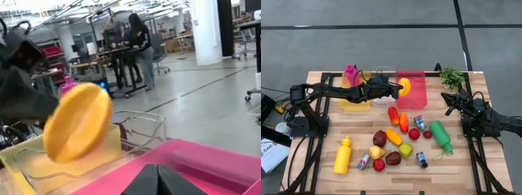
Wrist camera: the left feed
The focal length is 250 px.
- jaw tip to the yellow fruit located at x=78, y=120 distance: 20 cm
